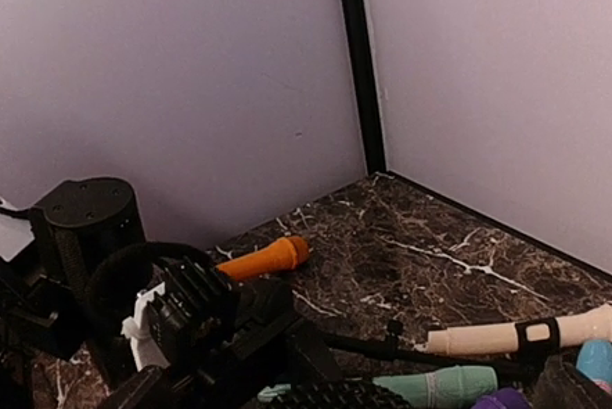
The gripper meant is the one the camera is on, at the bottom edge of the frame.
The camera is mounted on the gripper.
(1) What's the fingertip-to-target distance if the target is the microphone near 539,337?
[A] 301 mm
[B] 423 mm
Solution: [B]
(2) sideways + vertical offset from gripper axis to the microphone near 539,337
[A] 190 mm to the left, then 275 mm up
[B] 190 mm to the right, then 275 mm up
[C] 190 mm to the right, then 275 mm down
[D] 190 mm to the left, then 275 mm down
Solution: [C]
